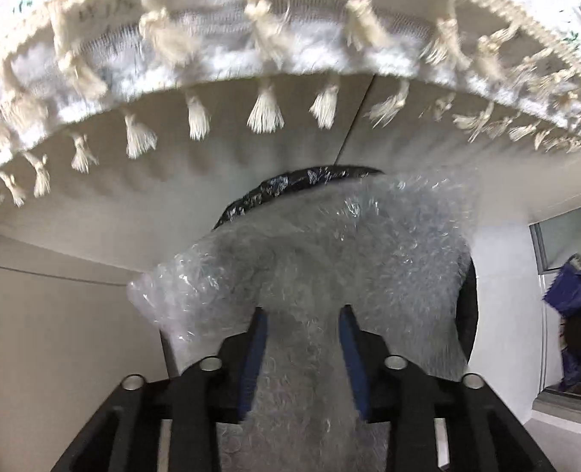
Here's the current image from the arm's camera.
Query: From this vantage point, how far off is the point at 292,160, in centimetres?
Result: 21.3 cm or so.
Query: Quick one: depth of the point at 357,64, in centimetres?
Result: Depth: 8.2 cm.
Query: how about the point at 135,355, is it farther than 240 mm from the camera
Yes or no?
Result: yes
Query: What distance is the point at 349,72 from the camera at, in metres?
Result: The point at 349,72 sits about 0.087 m away.
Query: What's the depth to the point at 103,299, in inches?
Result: I'd say 17.4 in.
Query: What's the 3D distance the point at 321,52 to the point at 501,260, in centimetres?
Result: It's about 124.9 cm.
